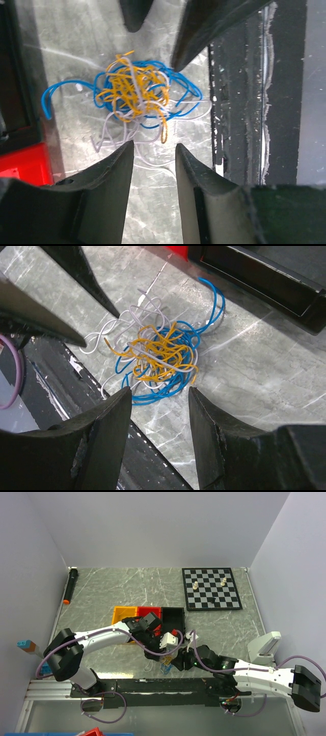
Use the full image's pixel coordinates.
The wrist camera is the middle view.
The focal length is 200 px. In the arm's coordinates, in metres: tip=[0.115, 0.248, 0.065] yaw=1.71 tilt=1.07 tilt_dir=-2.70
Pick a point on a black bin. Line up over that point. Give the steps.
Black bin: pixel (265, 276)
Going straight down, the gripper lands at: (188, 391)
Offset right in the image ≈ 0.076 m
Offset up in the image ≈ 0.078 m
Image right, in the arm's axes = (cos(yaw), sin(yaw)) = (cos(1.71), sin(1.71)) = (-0.139, 0.990)
Image up, in the arm's axes = (-sin(yaw), cos(yaw)) = (-0.990, -0.139)
Move = offset right * image right + offset up * image up = 0.076 * (-0.139, 0.990) + 0.078 * (-0.990, -0.139) = (-0.088, 0.064) m
New position = tip + move = (0.115, 0.248) + (-0.088, 0.064) = (0.027, 0.312) m
Length of the move = sqrt((-0.088)^2 + 0.064^2) = 0.109 m
Lined up before moving (within 0.02 m)? 0.109 >= 0.02, so no
